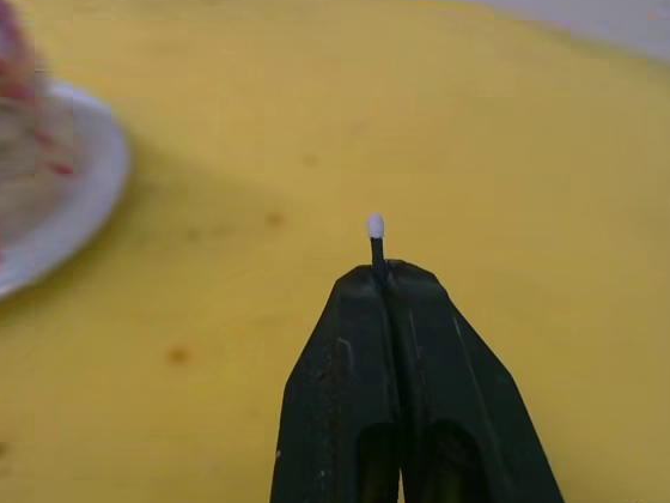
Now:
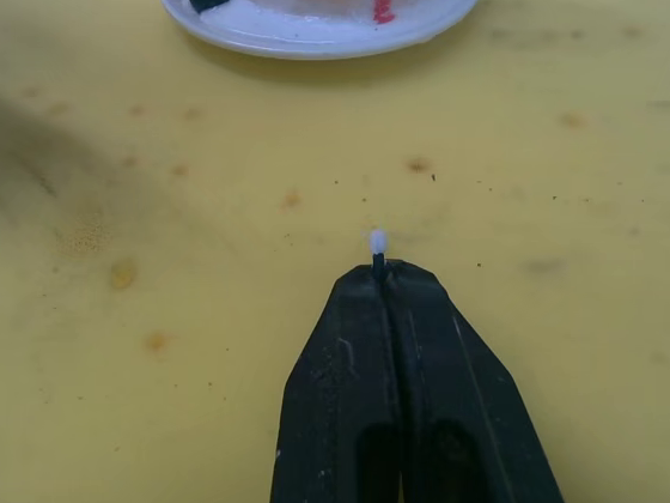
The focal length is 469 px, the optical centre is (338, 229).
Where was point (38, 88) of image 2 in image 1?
out of view
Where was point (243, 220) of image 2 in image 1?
out of view
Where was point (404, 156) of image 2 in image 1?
out of view
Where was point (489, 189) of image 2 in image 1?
[66, 480]
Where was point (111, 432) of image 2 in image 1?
out of view
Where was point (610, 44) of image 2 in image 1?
[251, 237]
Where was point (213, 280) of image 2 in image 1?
out of view
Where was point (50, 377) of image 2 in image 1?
out of view
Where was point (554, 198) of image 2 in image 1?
[131, 478]
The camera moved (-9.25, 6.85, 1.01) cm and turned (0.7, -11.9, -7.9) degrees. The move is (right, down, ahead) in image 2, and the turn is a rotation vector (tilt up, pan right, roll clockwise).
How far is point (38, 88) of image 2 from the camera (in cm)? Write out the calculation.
Match in image 1: out of view, so can't triangulate
Depth by eye ≈ 15.1 cm
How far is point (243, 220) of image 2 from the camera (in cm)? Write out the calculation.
Match in image 1: out of view, so can't triangulate
Depth by eye ≈ 11.8 cm
